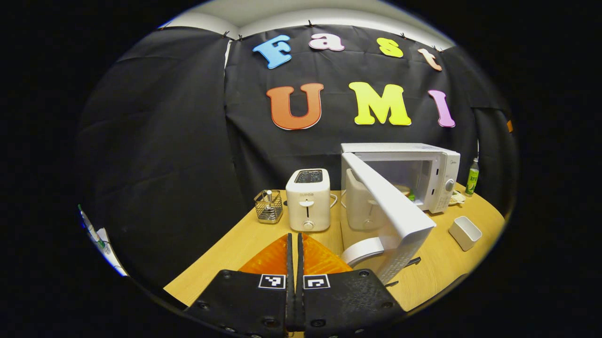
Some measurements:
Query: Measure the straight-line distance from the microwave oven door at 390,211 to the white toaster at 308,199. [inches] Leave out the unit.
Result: 12
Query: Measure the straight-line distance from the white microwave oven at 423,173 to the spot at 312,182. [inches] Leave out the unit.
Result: 16
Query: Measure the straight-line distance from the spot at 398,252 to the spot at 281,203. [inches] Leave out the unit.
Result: 19
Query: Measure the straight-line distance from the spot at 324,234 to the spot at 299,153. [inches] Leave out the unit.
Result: 20
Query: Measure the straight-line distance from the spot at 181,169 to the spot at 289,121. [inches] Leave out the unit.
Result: 24
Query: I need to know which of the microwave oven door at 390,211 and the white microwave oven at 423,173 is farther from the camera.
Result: white microwave oven
